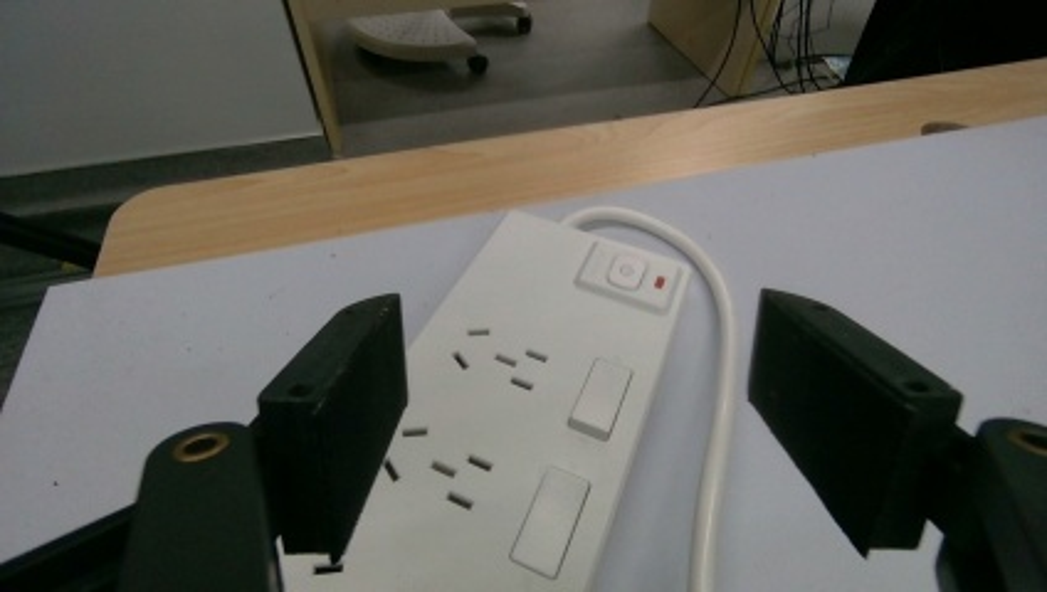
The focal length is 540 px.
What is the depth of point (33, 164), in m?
1.207
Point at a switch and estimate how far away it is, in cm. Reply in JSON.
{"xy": [539, 548], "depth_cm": 14.8}
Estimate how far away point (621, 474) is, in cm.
16.3
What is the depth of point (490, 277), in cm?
21.7
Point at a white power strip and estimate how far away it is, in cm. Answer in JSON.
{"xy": [537, 356], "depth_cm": 19.2}
